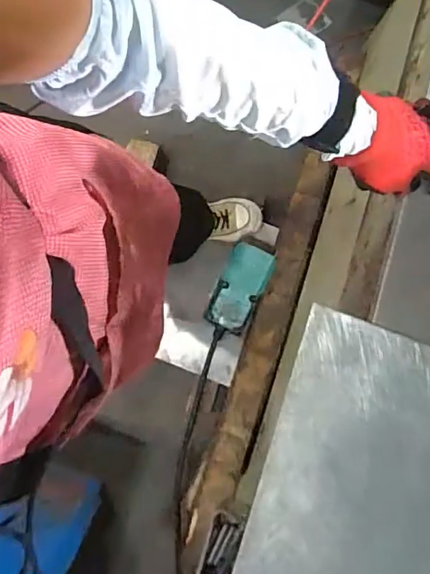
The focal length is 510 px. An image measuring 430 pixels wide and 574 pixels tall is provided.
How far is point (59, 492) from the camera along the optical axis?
1362 millimetres

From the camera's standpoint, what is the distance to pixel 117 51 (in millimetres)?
243

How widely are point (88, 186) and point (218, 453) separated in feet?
3.05

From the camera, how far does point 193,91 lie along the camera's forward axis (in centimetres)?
29.8

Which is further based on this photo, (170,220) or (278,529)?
(170,220)

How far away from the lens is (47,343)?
366mm

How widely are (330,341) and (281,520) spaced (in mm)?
150

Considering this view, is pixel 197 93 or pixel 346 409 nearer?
pixel 197 93

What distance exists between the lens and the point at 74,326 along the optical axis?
40.8cm

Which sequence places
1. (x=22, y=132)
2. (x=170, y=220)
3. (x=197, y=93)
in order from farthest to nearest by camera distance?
(x=170, y=220), (x=22, y=132), (x=197, y=93)

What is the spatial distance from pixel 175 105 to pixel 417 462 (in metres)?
0.38

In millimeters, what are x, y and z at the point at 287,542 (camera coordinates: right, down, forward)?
(59, 195, 507)

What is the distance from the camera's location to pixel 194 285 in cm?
131.7

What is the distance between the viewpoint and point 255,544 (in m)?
0.50

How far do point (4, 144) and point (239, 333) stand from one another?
3.216 ft

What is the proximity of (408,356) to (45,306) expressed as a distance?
0.33 m

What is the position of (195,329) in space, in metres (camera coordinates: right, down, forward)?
(-0.052, 0.074, 1.330)

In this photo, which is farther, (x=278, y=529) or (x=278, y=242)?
(x=278, y=242)

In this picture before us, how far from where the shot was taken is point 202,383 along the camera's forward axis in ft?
4.52

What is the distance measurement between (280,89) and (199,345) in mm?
1031

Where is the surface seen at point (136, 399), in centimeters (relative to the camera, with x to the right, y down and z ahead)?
(-22.4, 27.3, 157.7)

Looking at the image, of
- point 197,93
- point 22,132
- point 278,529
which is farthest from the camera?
point 278,529

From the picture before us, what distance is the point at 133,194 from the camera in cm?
55.7
